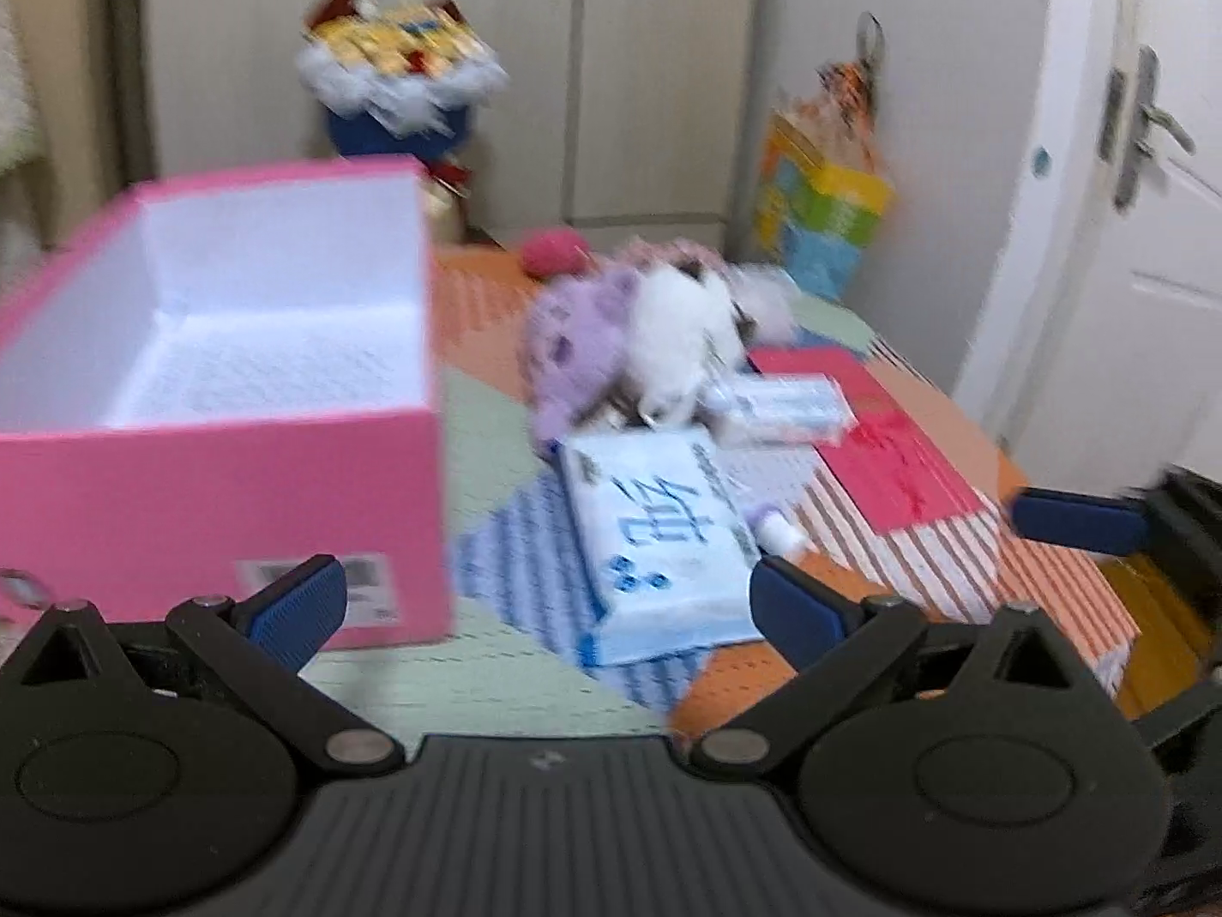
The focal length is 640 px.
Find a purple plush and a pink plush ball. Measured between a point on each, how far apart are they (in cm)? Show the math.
Purple plush: at (576, 322), depth ≈ 32.6 cm
Pink plush ball: at (552, 252), depth ≈ 51.7 cm
Gap in the image plane ≈ 8.5 cm
Depth gap = 51.7 - 32.6 = 19.1 cm
Total distance = √(gap in the image plane² + depth gap²) = √(8.5² + 19.1²) = 20.9 cm
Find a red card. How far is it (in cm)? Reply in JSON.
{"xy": [890, 468], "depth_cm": 33.0}
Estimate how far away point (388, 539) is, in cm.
18.9
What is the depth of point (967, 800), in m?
0.043
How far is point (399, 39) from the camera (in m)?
0.669
